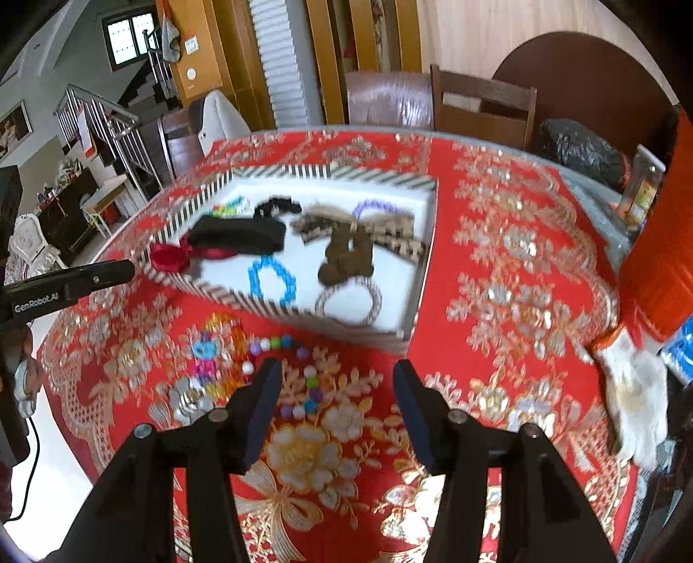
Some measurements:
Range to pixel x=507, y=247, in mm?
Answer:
255 millimeters
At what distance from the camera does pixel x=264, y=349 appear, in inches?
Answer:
8.2 inches
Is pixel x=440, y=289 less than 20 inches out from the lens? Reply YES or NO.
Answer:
YES
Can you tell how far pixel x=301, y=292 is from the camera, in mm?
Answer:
244 millimeters
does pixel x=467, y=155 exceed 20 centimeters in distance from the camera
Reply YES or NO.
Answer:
YES
